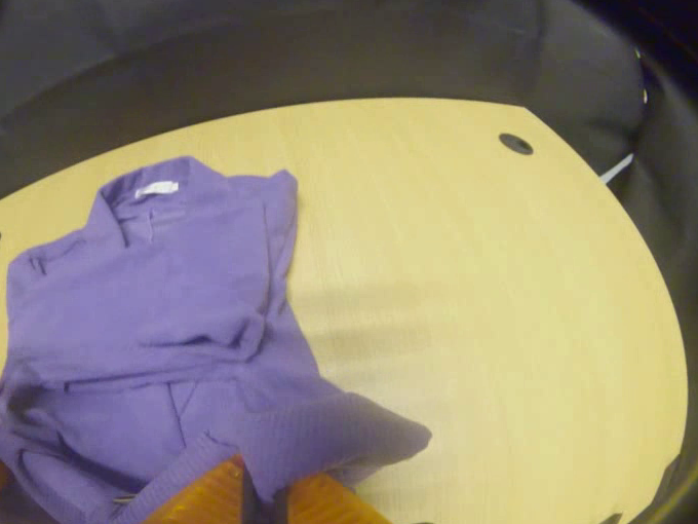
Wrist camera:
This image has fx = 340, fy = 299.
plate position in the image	not in this picture
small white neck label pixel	x=156, y=189
